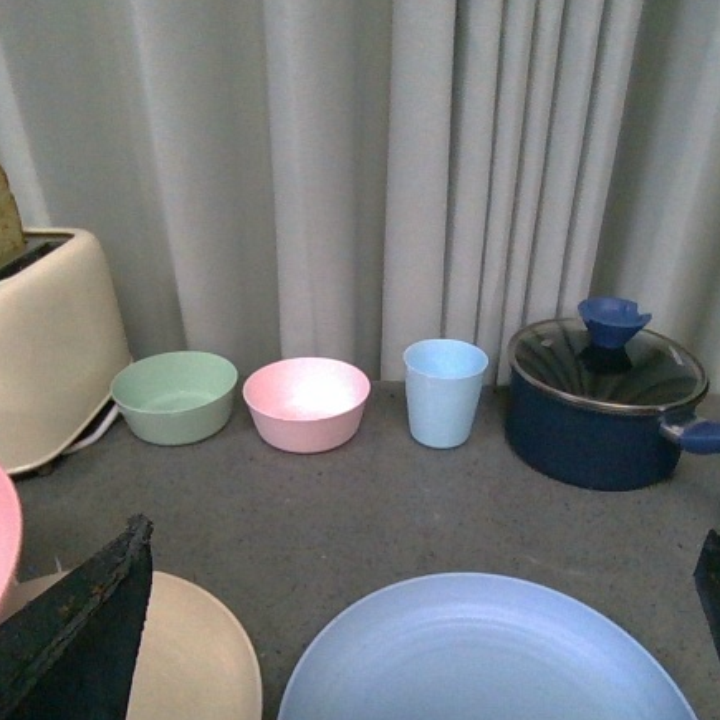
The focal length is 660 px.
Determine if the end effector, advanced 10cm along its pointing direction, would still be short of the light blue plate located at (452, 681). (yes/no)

yes

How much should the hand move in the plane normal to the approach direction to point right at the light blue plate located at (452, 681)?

right: 0.043m; down: 0.272m

